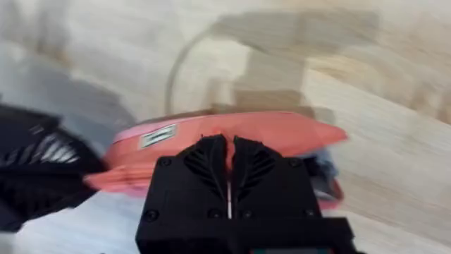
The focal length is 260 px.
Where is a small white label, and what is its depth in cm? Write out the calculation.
Pixel: (165, 133)
Edge pixels: (139, 143), (175, 128)
Apparent size = √((175 − 139)² + (143 − 128)²) = 39 px
Real size ≈ 3.8 cm
Depth = focal length × real size / apparent size = 260 × 3.8 / 39 = 25.3 cm
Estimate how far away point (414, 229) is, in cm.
31.9
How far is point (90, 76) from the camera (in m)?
0.28
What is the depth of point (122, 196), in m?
0.32
